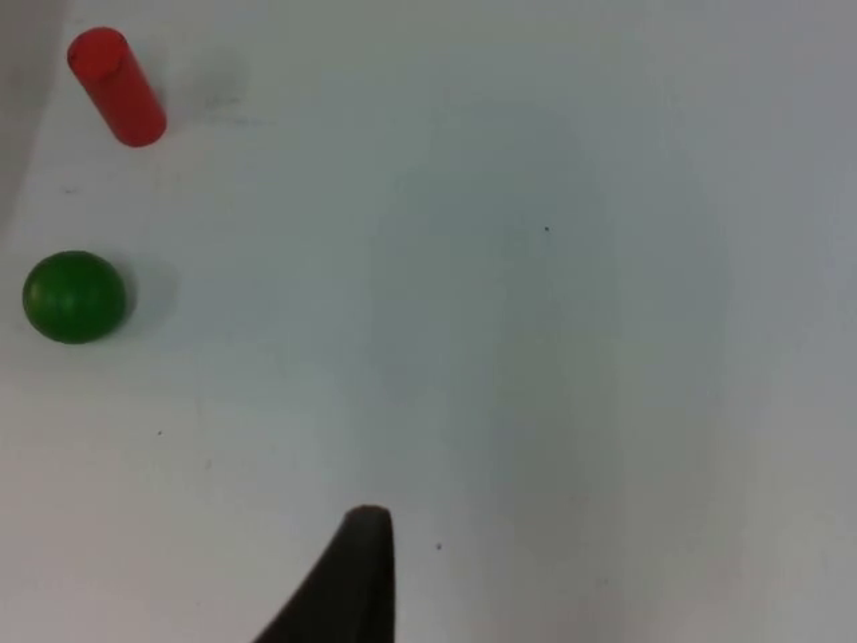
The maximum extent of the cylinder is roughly six centimetres.
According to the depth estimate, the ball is thirty-eight centimetres from the camera.
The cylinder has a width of three centimetres.
